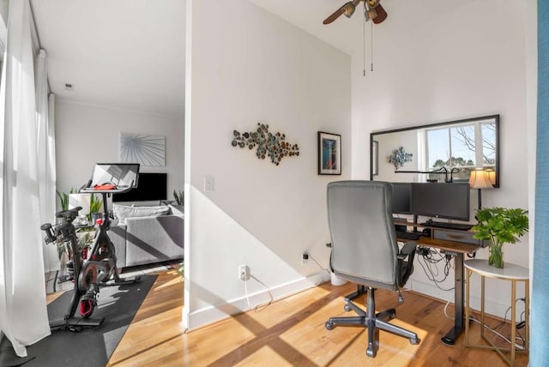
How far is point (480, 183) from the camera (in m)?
2.164
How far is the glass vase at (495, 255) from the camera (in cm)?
177.4
